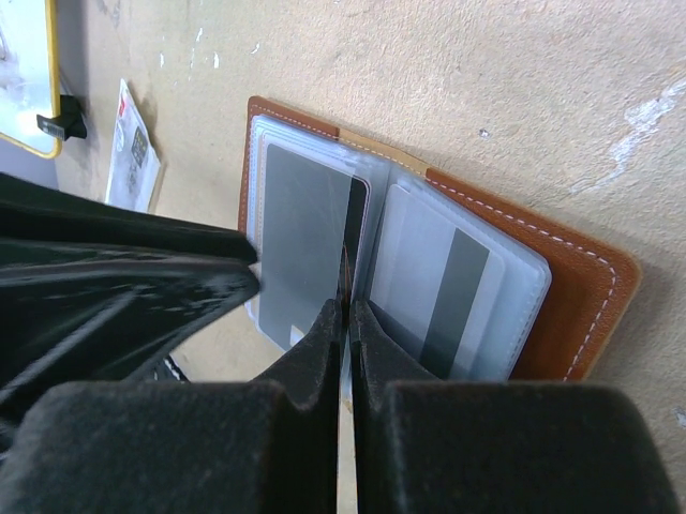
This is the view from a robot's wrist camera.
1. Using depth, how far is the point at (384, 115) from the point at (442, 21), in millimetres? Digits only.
31
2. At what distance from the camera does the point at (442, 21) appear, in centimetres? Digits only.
11.3
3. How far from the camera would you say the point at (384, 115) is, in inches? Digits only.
5.3
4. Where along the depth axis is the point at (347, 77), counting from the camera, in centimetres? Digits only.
14.3
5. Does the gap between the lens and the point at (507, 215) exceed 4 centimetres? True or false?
True
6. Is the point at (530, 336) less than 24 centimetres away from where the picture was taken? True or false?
True
